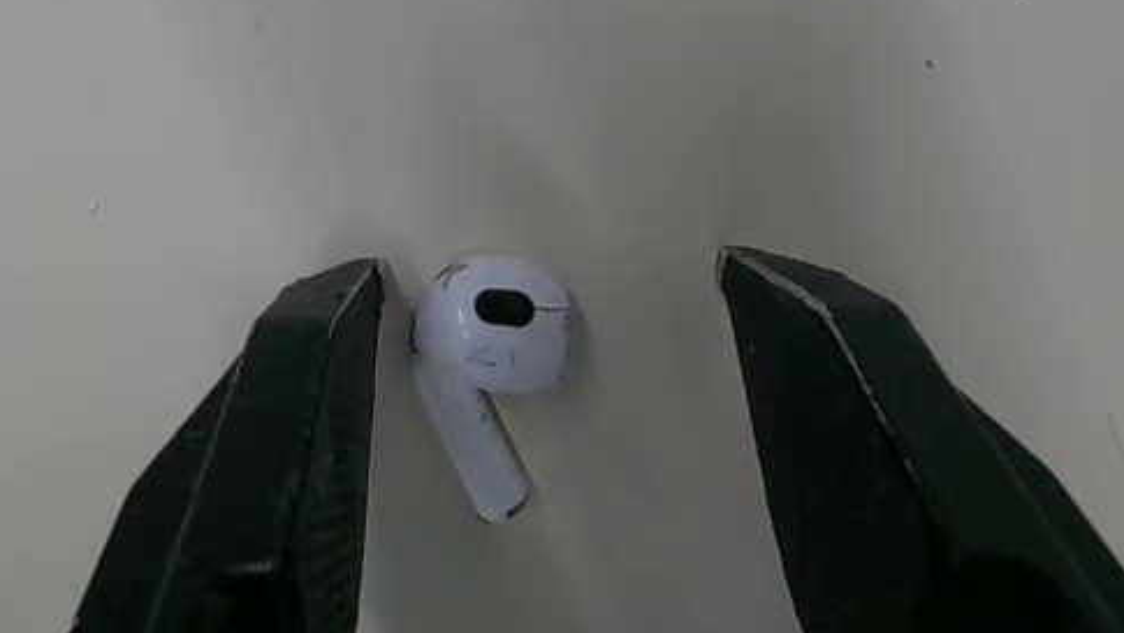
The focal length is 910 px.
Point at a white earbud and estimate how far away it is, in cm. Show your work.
Pixel: (490, 330)
Edges: (491, 256), (491, 520)
Span in pixels = 520 - 256 = 264 px
Real span ≈ 3.0 cm
Distance from the camera = focal length * real span / span in pixels = 910 * 3.0 / 264 = 10.3 cm
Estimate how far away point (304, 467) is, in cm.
6.6
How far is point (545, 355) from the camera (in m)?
0.10
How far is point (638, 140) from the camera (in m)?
0.10
